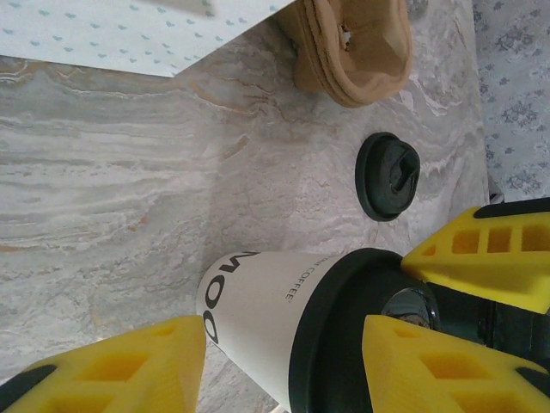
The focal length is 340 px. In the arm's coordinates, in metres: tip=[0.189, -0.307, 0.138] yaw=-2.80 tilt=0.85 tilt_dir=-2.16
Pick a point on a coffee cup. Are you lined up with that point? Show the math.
Coffee cup: at (259, 319)
Where the gripper would land, going straight down: (133, 274)
Error right in the picture ≈ 0.030 m
Error up in the picture ≈ -0.014 m
Picture right, in the arm's axes = (cos(yaw), sin(yaw)) = (cos(-2.80), sin(-2.80)) = (-0.942, -0.335)
Picture up, in the arm's axes = (-sin(yaw), cos(yaw)) = (0.335, -0.942)
Move = error right * picture right + error up * picture up = 0.030 * (-0.942, -0.335) + (-0.014) * (0.335, -0.942) = (-0.033, 0.003) m
New position = tip + move = (0.189, -0.307) + (-0.033, 0.003) = (0.156, -0.304) m
Distance to move = sqrt((-0.033)^2 + 0.003^2) = 0.033 m
Lined up (within 0.02 m)? 0.033 >= 0.02, so no
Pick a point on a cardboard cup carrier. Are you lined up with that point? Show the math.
Cardboard cup carrier: at (352, 52)
Where the gripper would land, going straight down: (133, 274)
Error right in the picture ≈ 0.164 m
Error up in the picture ≈ 0.166 m
Picture right, in the arm's axes = (cos(yaw), sin(yaw)) = (cos(-2.80), sin(-2.80)) = (-0.942, -0.335)
Picture up, in the arm's axes = (-sin(yaw), cos(yaw)) = (0.335, -0.942)
Move = error right * picture right + error up * picture up = 0.164 * (-0.942, -0.335) + 0.166 * (0.335, -0.942) = (-0.099, -0.211) m
New position = tip + move = (0.189, -0.307) + (-0.099, -0.211) = (0.090, -0.518) m
Distance to move = sqrt((-0.099)^2 + (-0.211)^2) = 0.233 m
Lined up (within 0.02 m)? 0.233 >= 0.02, so no
